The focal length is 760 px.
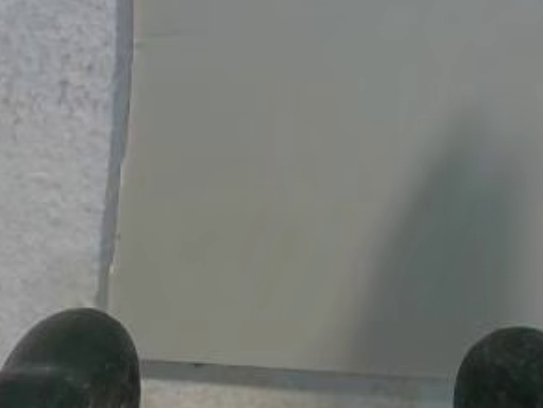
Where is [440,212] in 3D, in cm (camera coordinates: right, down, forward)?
(4.7, 0.3, 21.3)

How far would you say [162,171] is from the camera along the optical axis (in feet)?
0.66

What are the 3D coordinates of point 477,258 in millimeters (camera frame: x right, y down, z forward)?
(59, 16, 219)

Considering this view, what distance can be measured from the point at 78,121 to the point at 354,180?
0.246 feet

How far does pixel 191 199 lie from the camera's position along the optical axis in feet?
0.67

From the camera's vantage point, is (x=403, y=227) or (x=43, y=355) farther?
(x=403, y=227)

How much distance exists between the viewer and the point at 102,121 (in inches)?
7.74

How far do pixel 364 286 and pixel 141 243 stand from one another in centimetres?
6.5

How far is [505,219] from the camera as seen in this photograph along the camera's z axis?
216mm

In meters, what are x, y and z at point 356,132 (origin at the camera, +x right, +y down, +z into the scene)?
(0.023, -0.018, 0.204)

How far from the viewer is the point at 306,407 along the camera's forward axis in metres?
0.23

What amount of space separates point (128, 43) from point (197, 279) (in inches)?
2.58

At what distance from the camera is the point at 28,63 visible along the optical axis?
7.52 inches

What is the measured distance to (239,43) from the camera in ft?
0.64

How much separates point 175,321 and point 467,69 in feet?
0.34

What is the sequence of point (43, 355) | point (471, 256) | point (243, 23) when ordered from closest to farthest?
point (43, 355) < point (243, 23) < point (471, 256)

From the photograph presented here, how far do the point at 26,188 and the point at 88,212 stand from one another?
0.056 feet

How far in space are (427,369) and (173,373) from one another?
78 millimetres

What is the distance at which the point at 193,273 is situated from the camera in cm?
21.0

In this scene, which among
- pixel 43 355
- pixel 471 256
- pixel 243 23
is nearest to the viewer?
pixel 43 355

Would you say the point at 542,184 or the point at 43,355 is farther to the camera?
the point at 542,184

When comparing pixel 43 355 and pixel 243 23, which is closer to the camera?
pixel 43 355

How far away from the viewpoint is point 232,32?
19.3 cm
